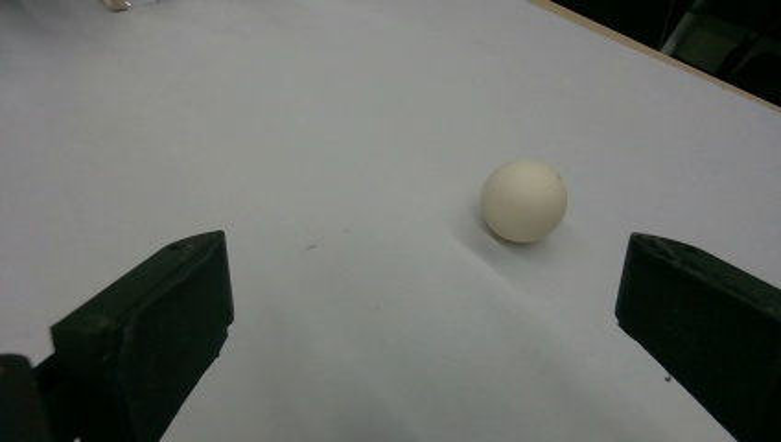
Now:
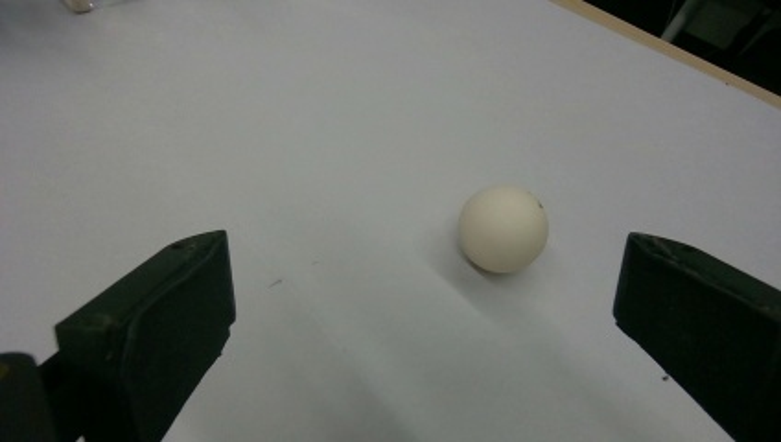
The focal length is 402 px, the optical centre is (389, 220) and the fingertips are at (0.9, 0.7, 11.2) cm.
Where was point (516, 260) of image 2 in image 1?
[537, 229]
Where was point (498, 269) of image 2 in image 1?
[519, 239]
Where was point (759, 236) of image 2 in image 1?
[761, 224]
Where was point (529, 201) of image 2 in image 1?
[548, 172]
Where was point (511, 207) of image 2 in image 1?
[531, 177]
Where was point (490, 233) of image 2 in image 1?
[512, 202]
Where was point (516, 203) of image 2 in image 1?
[536, 174]
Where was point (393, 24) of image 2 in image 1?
[406, 28]
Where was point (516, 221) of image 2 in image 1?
[537, 191]
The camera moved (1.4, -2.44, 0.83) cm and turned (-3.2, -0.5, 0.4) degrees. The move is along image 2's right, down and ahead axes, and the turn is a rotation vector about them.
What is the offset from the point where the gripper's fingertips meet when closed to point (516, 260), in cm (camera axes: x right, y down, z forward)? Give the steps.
Match in image 1: (537, 229)
Lens distortion: small
Without the rotation = (537, 229) rotated by (3.2, 0.5, -0.4) degrees = (541, 205)
Disparity in y = 205 - 260 = -55 px
Pixels from centre = 205 - 220 = -15 px
Depth = (focal length * move down - pixels from centre * move ahead) / disparity = (402 * (-2.44) - (-15) * 0.83) / (-55) = (-980.88 - (-12.45)) / (-55) = -968.43 / (-55) = 17.6 cm
Right of the camera = (x - centre x) * depth / focal length = (516 - 389) * 17.6 / 402 = 5.6 cm
Down from the camera = (y - centre y) * depth / focal length = (260 - 220) * 17.6 / 402 = 1.8 cm
Offset = (right, down, depth) - fingertips = (5.6, 1.8, 17.6) - (0.9, 0.7, 11.2) = (4.7, 1.1, 6.4) cm
Between the fingers? no
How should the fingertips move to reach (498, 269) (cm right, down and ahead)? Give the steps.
Match in image 1: (519, 239)
Lens distortion: small
Without the rotation = (519, 239) rotated by (3.2, 0.5, -0.4) degrees = (523, 216)
Disparity in y = 216 - 269 = -53 px
Pixels from centre = 216 - 220 = -4 px
Depth = (focal length * move down - pixels from centre * move ahead) / disparity = (402 * (-2.44) - (-4) * 0.83) / (-53) = (-980.88 - (-3.32)) / (-53) = -977.56 / (-53) = 18.4 cm
Right of the camera = (x - centre x) * depth / focal length = (498 - 389) * 18.4 / 402 = 5.0 cm
Down from the camera = (y - centre y) * depth / focal length = (269 - 220) * 18.4 / 402 = 2.2 cm
Offset = (right, down, depth) - fingertips = (5.0, 2.2, 18.4) - (0.9, 0.7, 11.2) = (4.1, 1.5, 7.2) cm
Between the fingers? no
